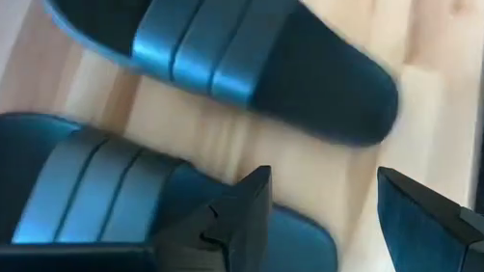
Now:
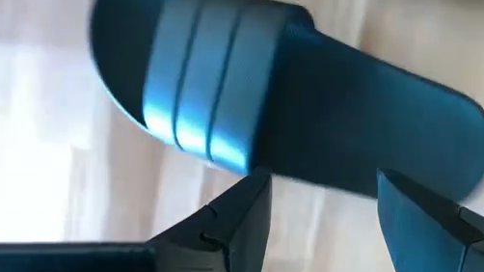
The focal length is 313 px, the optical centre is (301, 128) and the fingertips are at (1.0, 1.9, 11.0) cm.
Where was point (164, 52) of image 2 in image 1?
[45, 195]
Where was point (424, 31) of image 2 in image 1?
[288, 163]
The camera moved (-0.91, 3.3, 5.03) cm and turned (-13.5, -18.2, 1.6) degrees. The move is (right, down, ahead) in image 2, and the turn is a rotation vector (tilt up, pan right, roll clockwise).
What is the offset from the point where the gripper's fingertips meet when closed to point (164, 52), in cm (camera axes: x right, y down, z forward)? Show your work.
In image 1: (45, 195)
Lens distortion: small
Corrected for the turn = (45, 195) rotated by (13.5, 18.2, -1.6) degrees = (184, 119)
Disparity in y = 119 - 52 = 67 px
Pixels from centre = 119 - 128 = -9 px
Depth = (focal length * move down - pixels from centre * move ahead) / disparity = (313 * 3.3 - (-9) * 5.03) / 67 = (1032.9 - (-45.27)) / 67 = 1078.17 / 67 = 16.1 cm
Right of the camera = (x - centre x) * depth / focal length = (164 - 301) * 16.1 / 313 = -7.0 cm
Down from the camera = (y - centre y) * depth / focal length = (52 - 128) * 16.1 / 313 = -3.9 cm
Offset = (right, down, depth) - fingertips = (-7.0, -3.9, 16.1) - (1.0, 1.9, 11.0) = (-8.0, -5.8, 5.1) cm
Would closing now pinch that exact spot? no
